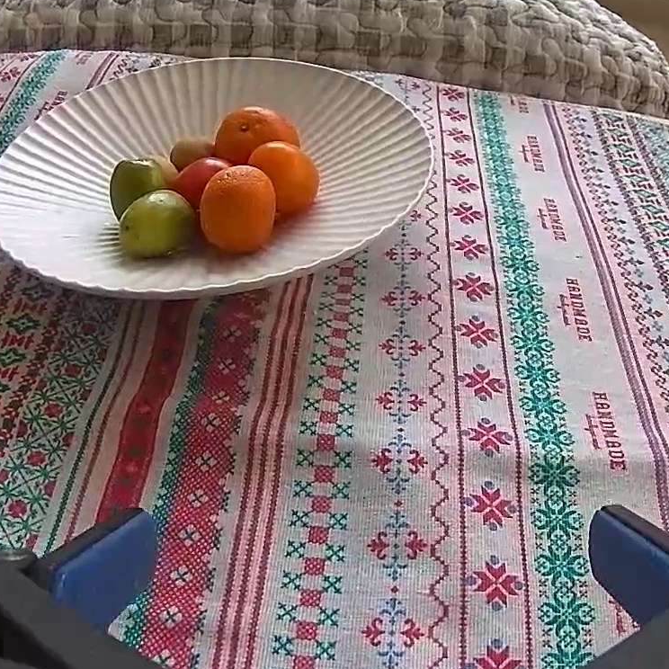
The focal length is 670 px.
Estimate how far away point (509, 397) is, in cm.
25.4
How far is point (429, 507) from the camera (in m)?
0.214
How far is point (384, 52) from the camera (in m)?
0.449
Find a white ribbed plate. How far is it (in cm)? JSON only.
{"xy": [45, 201], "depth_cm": 28.5}
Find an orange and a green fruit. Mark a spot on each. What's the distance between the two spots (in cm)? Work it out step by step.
Orange: at (240, 206), depth ~ 26.2 cm
Green fruit: at (160, 222), depth ~ 26.4 cm
Gap in the image plane ~ 3.5 cm
Depth gap = 26.4 - 26.2 = 0.2 cm
Total distance = sqrt(gap in the image plane**2 + depth gap**2) = sqrt(3.5**2 + 0.2**2) = 3.5 cm
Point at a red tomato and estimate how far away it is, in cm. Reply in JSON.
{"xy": [195, 177], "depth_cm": 28.0}
